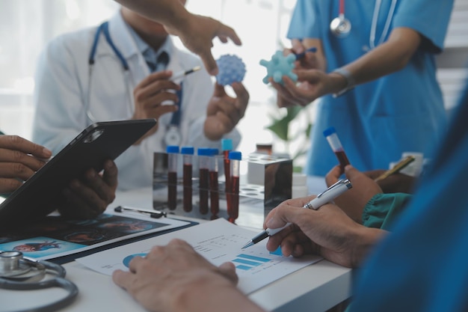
A gripper closing on the ballpoint pen at (309, 205) needs an opening of about 1.1 cm.
In this photo, of the blood sample tube at (234, 186) and the ballpoint pen at (309, 205), the one closer to the camera is the ballpoint pen.
Measured end to end, the ballpoint pen at (309, 205) is approximately 14.1 cm.
A ruler laid along the blood sample tube at (234, 186) would read about 9.5 cm.
The distance of the blood sample tube at (234, 186) from the ballpoint pen at (309, 205) is about 19.1 cm.
